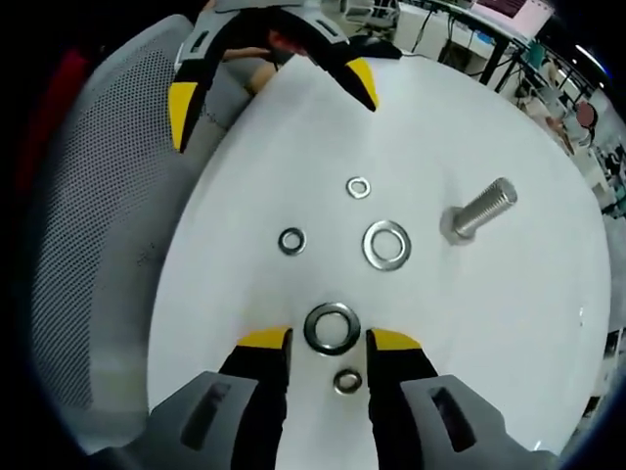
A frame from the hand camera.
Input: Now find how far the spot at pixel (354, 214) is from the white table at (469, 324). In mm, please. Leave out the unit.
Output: 132
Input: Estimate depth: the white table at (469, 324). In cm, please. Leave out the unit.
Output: 12.5
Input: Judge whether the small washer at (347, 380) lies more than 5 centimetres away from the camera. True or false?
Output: True
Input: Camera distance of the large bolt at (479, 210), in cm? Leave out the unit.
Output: 10.1
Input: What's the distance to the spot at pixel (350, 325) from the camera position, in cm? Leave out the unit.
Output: 12.8
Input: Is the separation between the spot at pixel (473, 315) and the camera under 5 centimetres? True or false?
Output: False
